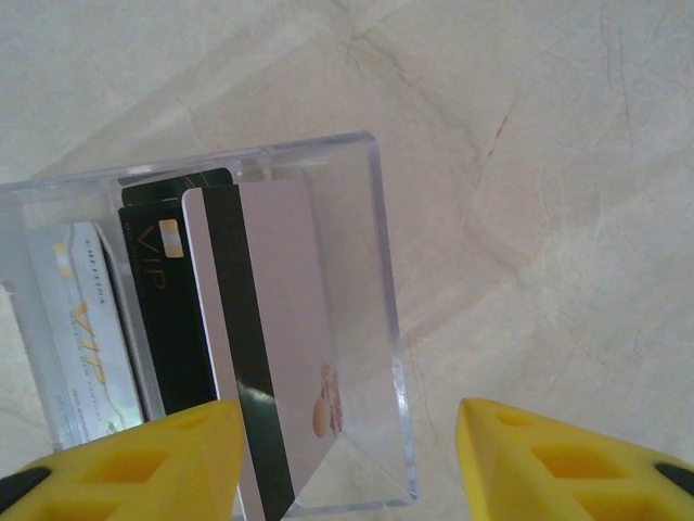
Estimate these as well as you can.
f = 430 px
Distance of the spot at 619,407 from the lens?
~205 mm.

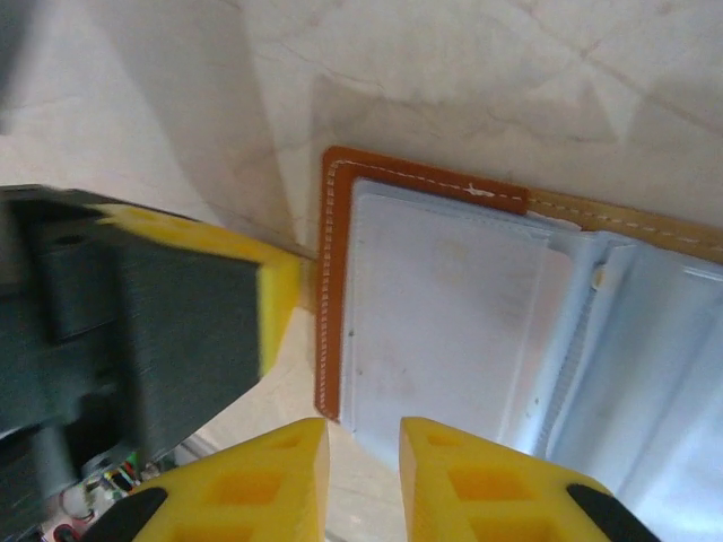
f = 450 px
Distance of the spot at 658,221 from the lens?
~90 mm.

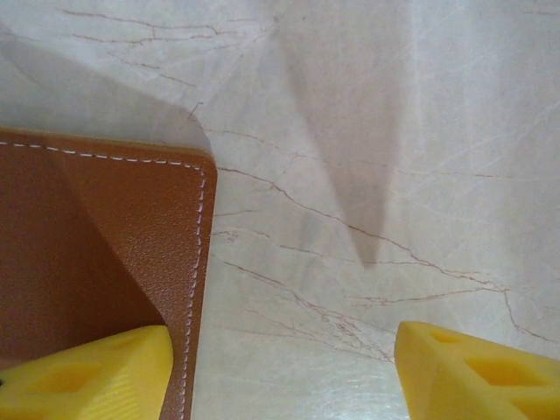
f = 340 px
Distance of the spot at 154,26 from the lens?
~72 mm.

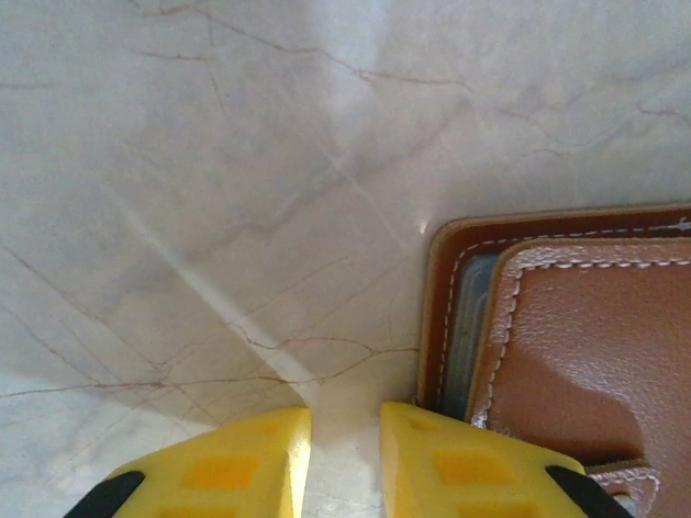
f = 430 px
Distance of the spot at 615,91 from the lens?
~66 mm.

